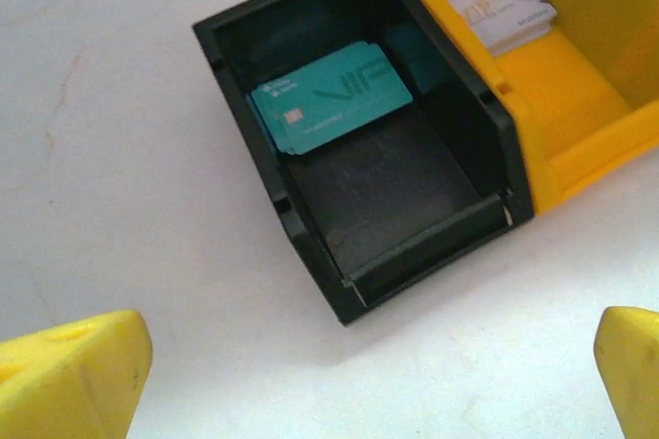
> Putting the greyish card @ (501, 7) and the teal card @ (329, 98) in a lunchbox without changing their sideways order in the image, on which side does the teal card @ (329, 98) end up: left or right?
Left
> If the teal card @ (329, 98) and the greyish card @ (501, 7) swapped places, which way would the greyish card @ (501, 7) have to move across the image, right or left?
Left
